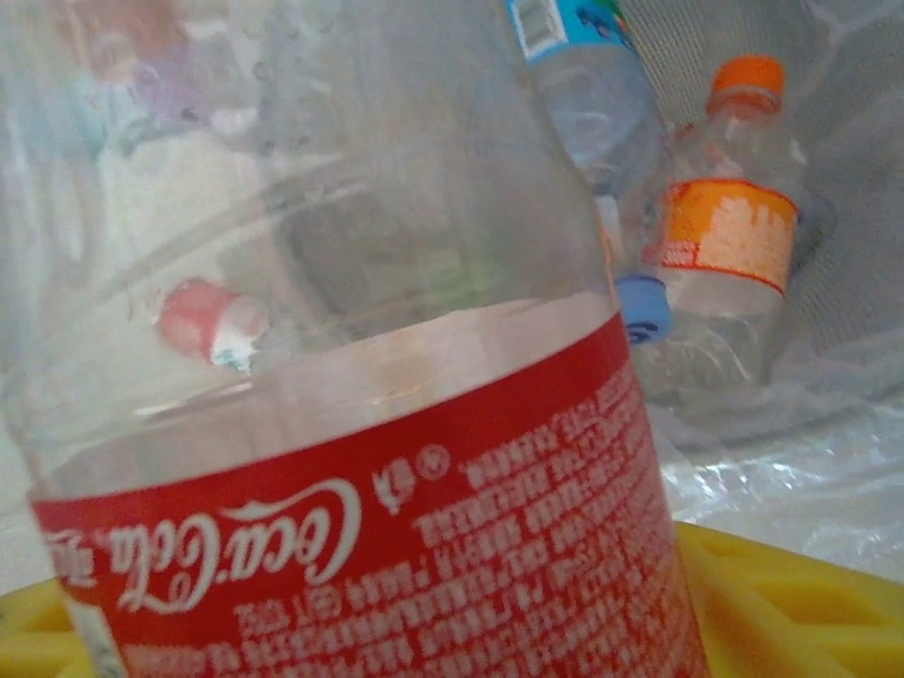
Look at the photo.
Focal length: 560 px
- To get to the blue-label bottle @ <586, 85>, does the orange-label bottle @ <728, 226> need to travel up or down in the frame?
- Up
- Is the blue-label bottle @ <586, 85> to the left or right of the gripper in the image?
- Right
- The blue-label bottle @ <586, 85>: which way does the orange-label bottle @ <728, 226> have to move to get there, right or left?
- Left
